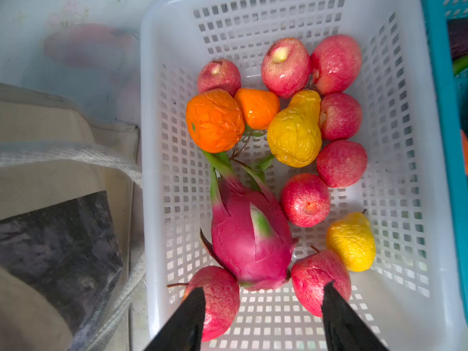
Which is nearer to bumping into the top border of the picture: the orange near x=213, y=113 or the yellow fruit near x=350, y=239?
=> the orange
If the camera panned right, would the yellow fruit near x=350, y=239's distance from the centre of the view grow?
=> no
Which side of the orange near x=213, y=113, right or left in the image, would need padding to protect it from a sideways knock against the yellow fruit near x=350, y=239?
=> right
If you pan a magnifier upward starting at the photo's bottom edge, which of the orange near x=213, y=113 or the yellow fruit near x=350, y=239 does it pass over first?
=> the yellow fruit
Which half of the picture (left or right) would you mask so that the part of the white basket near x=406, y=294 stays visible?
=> left
